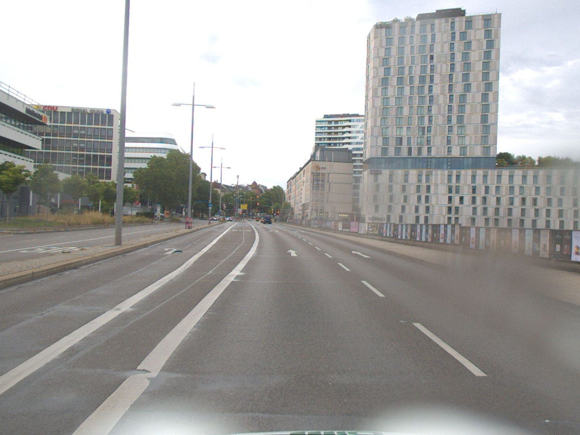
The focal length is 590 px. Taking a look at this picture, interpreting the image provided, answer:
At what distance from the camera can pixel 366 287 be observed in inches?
547

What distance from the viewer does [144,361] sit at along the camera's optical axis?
6548 mm

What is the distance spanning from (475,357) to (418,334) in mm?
1497

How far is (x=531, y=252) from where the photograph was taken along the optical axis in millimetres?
19612

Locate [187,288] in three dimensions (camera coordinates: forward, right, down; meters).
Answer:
(13.49, -2.35, 1.54)

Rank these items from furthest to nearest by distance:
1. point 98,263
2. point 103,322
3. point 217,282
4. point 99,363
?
point 98,263, point 217,282, point 103,322, point 99,363

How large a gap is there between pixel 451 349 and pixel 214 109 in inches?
2227

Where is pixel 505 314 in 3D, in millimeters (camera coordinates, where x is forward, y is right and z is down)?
(10214, 3785, 1621)

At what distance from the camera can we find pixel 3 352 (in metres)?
6.90

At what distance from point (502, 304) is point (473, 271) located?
6.14 metres

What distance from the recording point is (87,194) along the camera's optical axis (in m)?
77.4

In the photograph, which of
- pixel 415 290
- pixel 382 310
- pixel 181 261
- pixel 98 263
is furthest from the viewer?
pixel 181 261

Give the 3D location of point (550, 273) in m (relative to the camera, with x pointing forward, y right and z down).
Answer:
(16.92, 7.60, 1.56)

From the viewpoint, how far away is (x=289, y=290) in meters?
13.2

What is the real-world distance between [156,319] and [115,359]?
8.37ft

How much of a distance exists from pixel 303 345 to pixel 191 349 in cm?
137

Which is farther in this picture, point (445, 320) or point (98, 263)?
point (98, 263)

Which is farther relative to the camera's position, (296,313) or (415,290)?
(415,290)

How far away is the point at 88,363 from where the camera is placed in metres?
6.31

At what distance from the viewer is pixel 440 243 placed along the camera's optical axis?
28801 mm

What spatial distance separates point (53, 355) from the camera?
6.76 metres

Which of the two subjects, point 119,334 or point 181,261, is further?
point 181,261

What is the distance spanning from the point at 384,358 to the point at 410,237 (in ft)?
92.2
